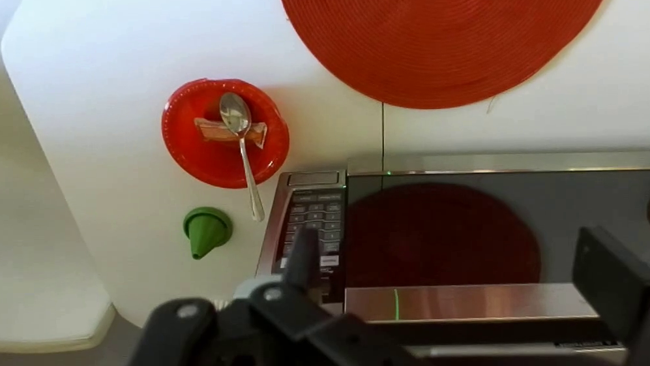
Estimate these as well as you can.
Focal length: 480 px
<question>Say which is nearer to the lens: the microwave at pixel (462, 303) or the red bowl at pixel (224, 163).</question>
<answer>The closer one is the microwave.</answer>
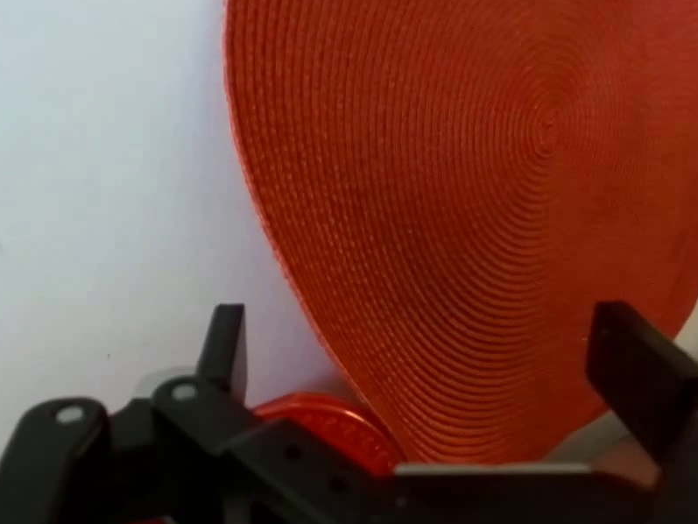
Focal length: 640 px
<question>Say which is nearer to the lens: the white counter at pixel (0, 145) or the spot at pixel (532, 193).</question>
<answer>The closer one is the white counter at pixel (0, 145).</answer>
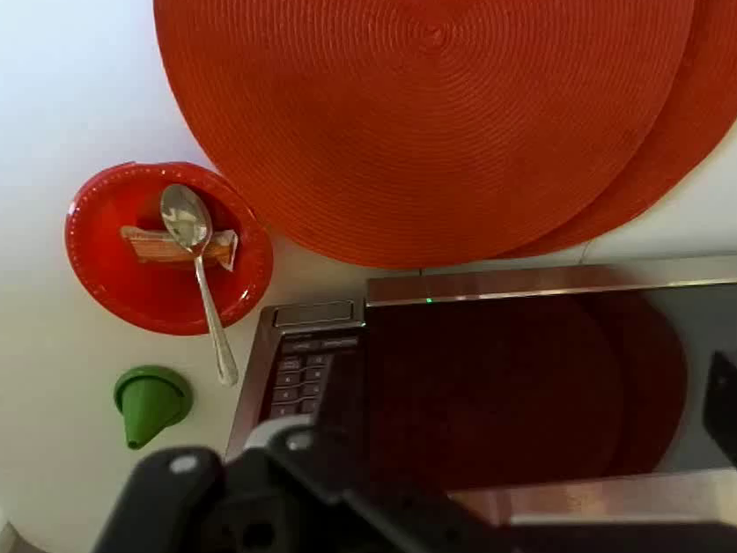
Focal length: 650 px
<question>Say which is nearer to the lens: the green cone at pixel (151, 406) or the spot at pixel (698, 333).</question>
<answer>The closer one is the spot at pixel (698, 333).</answer>
